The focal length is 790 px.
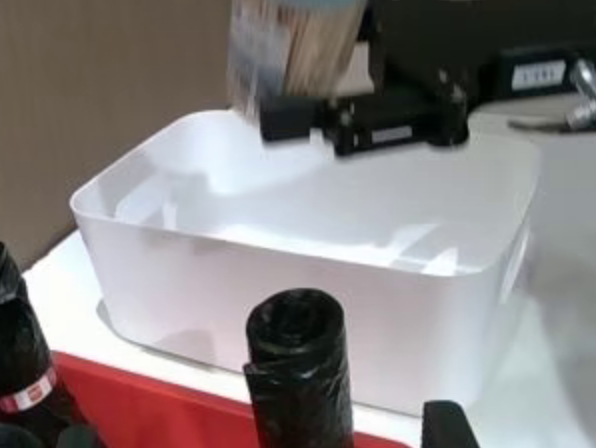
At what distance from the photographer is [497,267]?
457 millimetres

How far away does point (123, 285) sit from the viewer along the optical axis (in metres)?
0.553

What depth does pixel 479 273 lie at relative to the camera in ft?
1.465

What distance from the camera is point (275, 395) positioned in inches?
12.49

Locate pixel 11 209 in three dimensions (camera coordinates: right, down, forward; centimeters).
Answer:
(-25.0, -1.3, 66.8)

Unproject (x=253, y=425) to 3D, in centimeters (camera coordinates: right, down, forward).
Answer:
(-2.4, 10.5, 41.9)

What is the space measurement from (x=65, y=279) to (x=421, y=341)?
341 millimetres

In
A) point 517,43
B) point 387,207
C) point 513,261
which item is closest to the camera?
point 517,43

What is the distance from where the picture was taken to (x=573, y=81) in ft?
1.057

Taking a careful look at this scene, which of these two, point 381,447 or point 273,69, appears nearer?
point 273,69

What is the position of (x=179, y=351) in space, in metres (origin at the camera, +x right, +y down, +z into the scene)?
(-0.086, 0.091, 0.568)

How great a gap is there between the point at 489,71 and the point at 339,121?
2.70 inches

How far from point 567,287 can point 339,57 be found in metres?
0.406

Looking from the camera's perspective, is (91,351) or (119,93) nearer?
(91,351)

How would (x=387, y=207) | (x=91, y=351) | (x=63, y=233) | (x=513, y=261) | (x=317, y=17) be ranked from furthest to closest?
(x=63, y=233), (x=387, y=207), (x=91, y=351), (x=513, y=261), (x=317, y=17)

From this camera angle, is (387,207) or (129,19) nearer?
(387,207)

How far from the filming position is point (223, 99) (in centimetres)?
99.4

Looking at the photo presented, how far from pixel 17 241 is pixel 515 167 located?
1.384ft

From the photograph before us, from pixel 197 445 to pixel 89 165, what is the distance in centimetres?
39.7

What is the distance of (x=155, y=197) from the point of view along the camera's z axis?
2.108 ft

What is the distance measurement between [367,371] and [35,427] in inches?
8.06

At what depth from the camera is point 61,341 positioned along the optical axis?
23.71 inches

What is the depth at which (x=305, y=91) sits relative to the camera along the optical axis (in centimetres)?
29.5
